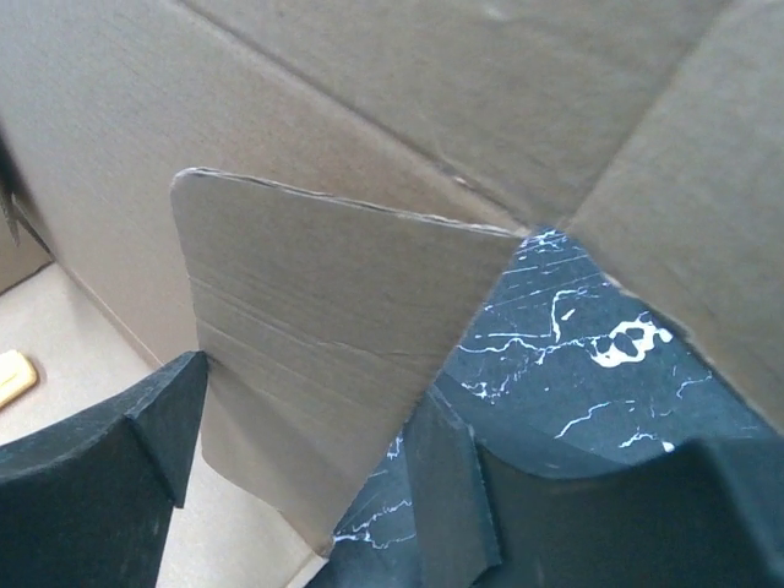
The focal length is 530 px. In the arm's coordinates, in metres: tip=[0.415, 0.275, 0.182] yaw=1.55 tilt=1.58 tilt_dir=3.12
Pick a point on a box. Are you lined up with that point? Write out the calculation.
Box: pixel (557, 152)
Going straight down, the gripper lands at: (298, 362)
Gap right in the image ≈ 0.047 m
Gap up in the image ≈ -0.031 m (measured parallel to the ground, though from here the point appears above the landing spot)
Image right, in the arm's axes = (cos(yaw), sin(yaw)) = (cos(1.55), sin(1.55)) = (0.021, 1.000)
Image up, in the arm's axes = (-sin(yaw), cos(yaw)) = (-1.000, 0.021)
Move = gap right · image right + gap up · image up = 0.047 · (0.021, 1.000) + (-0.031) · (-1.000, 0.021) = (0.032, 0.046) m
New position = tip + move = (0.415, 0.275) + (0.032, 0.046) = (0.447, 0.321) m
Distance to move = √(0.032² + 0.046²) = 0.056 m
Lined up (within 0.02 m)? 0.056 ≥ 0.02, so no
